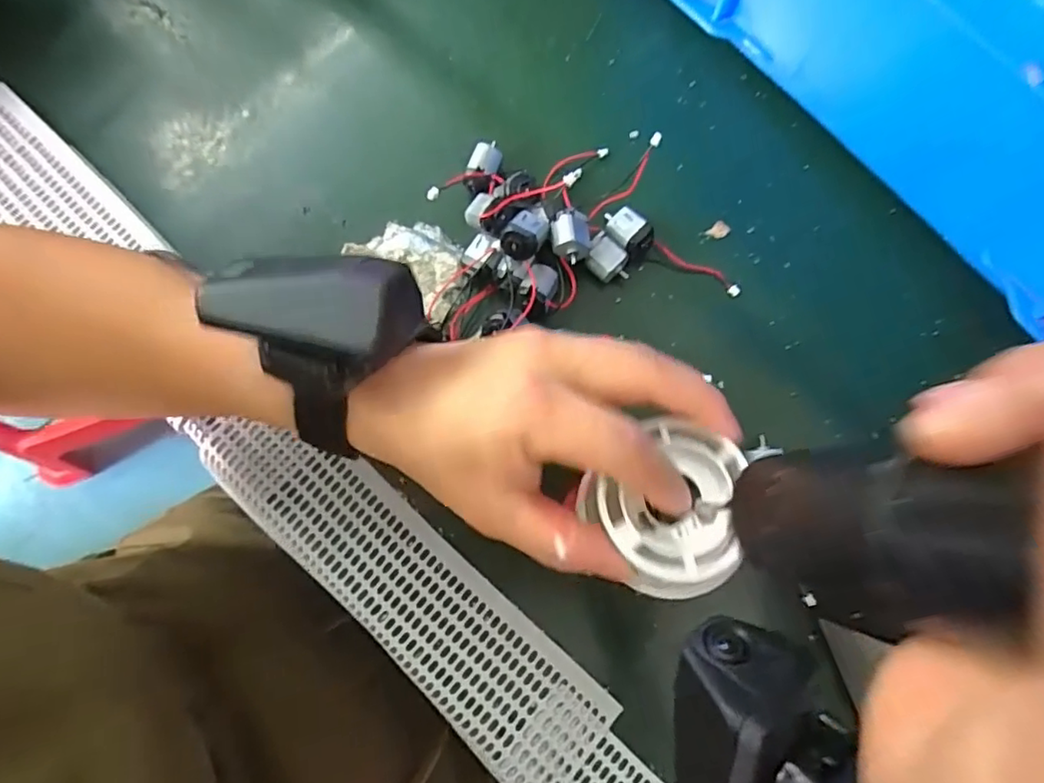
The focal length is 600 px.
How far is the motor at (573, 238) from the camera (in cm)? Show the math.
Edge pixels: (570, 208), (571, 263)
True size ≈ 2.8 cm
Size in the image = √((571 − 570)² + (263 − 208)²) = 55 px
Distance from the camera = focal length × true size / size in the image = 600 × 2.8 / 55 = 30.5 cm
